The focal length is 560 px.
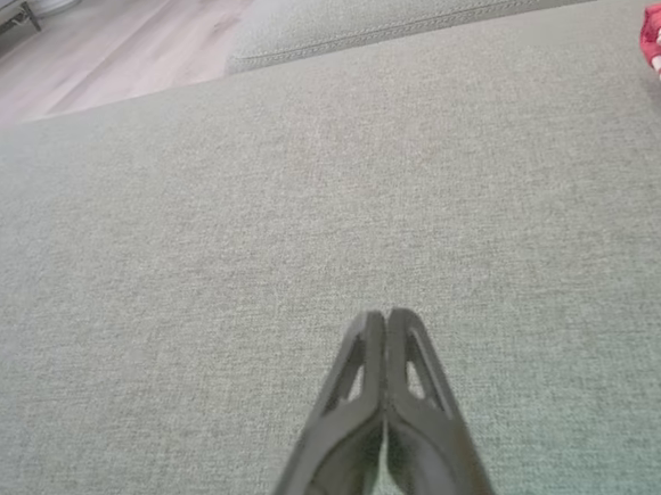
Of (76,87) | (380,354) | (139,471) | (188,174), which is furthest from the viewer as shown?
(76,87)

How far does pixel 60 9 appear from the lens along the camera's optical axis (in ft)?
10.502

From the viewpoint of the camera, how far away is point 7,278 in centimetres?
28.8

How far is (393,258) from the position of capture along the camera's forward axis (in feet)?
0.711

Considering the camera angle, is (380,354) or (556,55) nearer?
(380,354)

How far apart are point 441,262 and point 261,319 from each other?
71 mm

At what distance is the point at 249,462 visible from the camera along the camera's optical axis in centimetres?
17.4

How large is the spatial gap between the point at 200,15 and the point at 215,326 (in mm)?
2317

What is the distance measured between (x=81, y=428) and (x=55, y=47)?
8.989 ft

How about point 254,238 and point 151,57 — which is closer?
point 254,238

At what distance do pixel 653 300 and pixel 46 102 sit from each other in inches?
81.99

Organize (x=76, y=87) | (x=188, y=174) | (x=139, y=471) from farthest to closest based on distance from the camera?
(x=76, y=87), (x=188, y=174), (x=139, y=471)

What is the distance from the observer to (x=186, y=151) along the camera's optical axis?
33.6 cm

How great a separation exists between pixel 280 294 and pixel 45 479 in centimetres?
10.3

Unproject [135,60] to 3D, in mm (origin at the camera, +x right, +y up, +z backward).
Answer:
(-662, 634, -2014)

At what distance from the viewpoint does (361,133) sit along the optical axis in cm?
29.4

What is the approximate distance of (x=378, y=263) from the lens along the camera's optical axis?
0.713 feet

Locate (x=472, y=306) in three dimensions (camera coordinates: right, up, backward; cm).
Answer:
(4.9, -2.0, -19.0)

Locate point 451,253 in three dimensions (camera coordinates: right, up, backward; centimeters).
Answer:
(4.6, -0.2, -21.0)

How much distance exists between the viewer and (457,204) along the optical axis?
23.0 centimetres

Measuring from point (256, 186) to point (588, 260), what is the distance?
0.160 meters

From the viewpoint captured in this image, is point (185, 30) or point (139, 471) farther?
point (185, 30)

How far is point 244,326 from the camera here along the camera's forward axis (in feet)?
0.703
